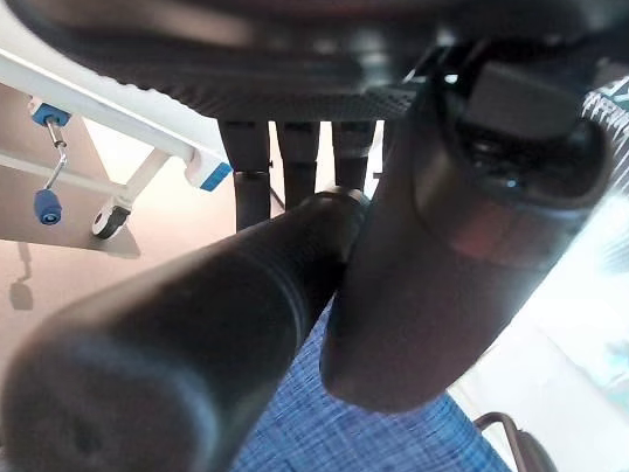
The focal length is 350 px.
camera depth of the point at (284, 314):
2.5 inches.
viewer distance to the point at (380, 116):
3.6 inches.
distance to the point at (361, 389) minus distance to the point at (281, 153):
-2.8 inches.
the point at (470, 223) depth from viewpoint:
2.0 inches.
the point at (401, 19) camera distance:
1.7 inches.
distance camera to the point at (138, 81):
2.4 inches.
